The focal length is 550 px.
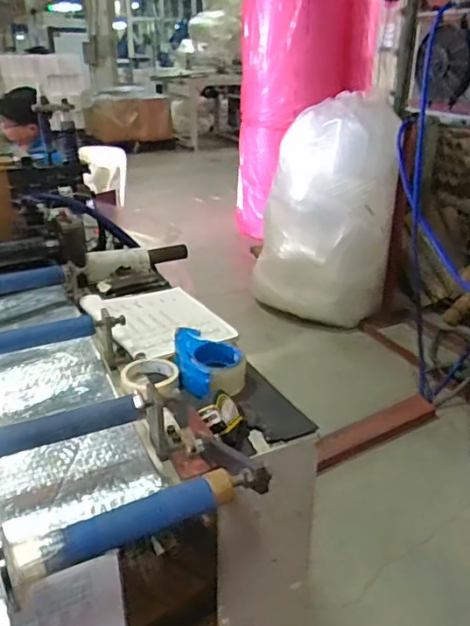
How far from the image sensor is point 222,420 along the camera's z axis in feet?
2.512

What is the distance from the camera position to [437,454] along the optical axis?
1.949 metres

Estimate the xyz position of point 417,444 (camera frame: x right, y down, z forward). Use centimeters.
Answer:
(65.3, 47.1, 197.6)

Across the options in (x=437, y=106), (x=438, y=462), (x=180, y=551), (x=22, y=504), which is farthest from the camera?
(x=437, y=106)

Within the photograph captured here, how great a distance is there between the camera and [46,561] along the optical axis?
0.497 m

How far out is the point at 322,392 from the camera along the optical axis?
2.517m

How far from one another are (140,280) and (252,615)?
2.498ft

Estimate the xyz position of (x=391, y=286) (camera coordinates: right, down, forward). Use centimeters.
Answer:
(74.5, -12.6, 264.0)

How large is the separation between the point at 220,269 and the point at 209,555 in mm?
1976

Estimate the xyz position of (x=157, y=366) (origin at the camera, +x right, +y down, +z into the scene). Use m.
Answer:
(-0.134, 0.093, 0.952)

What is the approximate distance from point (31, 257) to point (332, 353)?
1.614 m

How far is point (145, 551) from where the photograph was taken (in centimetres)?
71.5

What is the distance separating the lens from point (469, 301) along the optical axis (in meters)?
2.629

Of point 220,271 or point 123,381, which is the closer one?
point 123,381

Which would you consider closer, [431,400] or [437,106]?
[431,400]

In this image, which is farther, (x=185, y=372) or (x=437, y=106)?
(x=437, y=106)

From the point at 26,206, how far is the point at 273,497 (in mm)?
888

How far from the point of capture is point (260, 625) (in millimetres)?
955

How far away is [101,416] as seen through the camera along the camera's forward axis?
710 mm

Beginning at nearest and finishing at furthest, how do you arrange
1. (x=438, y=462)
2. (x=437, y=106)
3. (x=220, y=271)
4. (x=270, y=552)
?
1. (x=270, y=552)
2. (x=438, y=462)
3. (x=437, y=106)
4. (x=220, y=271)

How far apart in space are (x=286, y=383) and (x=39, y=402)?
69.25 inches

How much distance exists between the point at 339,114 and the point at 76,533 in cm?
227.4

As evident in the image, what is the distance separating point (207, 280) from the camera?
2.607 m
